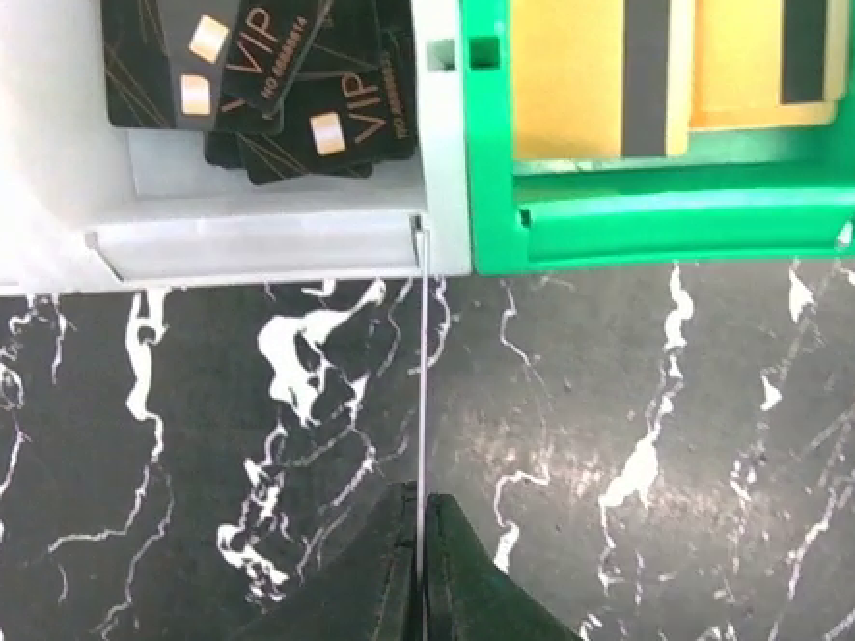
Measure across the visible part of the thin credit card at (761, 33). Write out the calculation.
Real span ~ 4.3 cm
Opposite edges: (697, 33), (848, 33)
Apparent span = 848 - 697 = 151 px
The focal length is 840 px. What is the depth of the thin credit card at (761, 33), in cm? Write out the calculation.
Distance = focal length * real span / apparent span = 840 * 4.3 / 151 = 23.9 cm
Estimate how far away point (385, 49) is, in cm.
24.4
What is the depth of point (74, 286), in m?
0.249
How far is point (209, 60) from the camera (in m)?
0.246
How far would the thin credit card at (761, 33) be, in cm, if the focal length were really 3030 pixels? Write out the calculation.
Distance = focal length * real span / apparent span = 3030 * 4.3 / 151 = 86.3 cm
